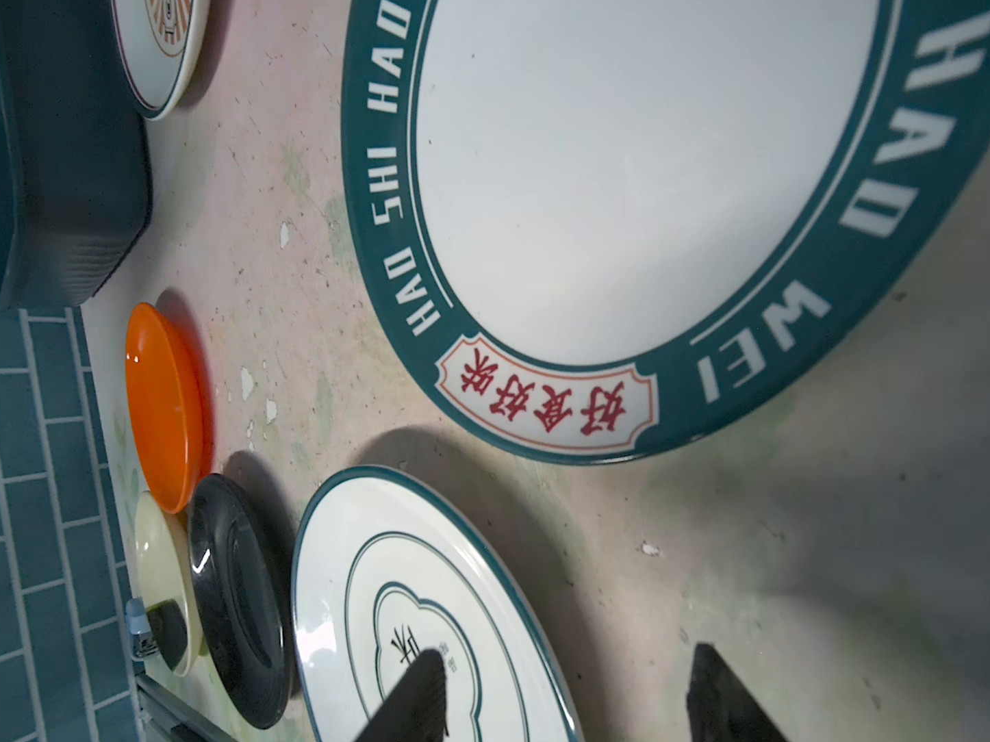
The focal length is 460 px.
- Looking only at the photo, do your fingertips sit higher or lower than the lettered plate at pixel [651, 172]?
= lower
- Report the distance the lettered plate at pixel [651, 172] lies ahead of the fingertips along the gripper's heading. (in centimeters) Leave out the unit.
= 6.3
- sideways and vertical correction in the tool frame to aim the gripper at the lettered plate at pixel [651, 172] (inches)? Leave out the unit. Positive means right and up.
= (1.0, 3.3)
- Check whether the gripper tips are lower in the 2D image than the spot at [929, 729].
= no
